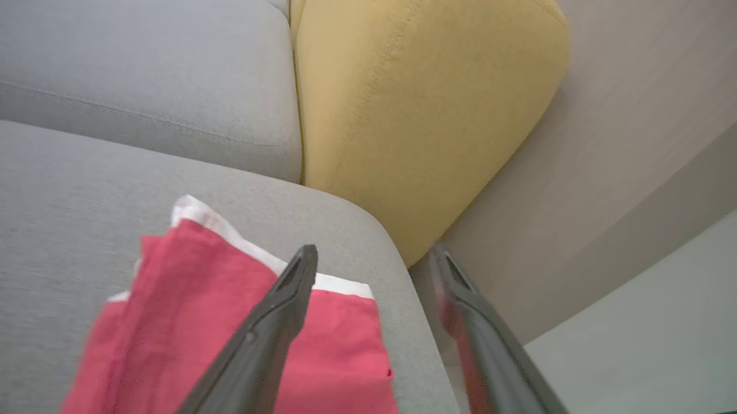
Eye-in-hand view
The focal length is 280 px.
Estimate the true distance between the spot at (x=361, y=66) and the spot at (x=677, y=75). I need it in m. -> Best guess: 0.396 meters.
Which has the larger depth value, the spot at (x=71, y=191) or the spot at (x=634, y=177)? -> The spot at (x=634, y=177) is farther.
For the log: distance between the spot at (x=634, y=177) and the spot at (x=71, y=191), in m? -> Roughly 0.588 meters in a straight line.
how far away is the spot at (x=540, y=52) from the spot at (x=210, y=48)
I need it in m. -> Roughly 0.580 meters in a straight line.
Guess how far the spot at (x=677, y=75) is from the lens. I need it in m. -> Depth: 0.322 meters.
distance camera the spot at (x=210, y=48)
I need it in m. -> It's 0.544 meters away.
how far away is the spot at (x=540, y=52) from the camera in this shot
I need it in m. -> Roughly 0.368 meters.
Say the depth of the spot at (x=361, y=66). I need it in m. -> Around 0.393 meters.
